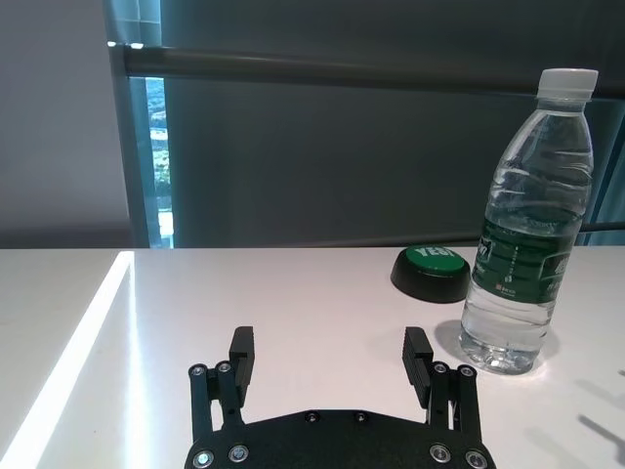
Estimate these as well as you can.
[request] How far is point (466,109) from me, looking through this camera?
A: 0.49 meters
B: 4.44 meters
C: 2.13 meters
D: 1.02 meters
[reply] D: 1.02 meters
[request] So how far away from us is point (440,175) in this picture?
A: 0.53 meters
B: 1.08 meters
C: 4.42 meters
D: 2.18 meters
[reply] B: 1.08 meters
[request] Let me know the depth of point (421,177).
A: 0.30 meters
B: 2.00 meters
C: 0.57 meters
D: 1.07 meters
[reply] D: 1.07 meters
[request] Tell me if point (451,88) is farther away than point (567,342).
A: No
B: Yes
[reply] B: Yes
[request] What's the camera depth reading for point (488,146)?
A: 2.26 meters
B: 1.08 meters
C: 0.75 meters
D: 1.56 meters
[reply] B: 1.08 meters
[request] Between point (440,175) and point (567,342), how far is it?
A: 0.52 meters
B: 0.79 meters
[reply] B: 0.79 meters
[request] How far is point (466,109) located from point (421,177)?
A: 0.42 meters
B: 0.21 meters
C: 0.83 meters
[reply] B: 0.21 meters
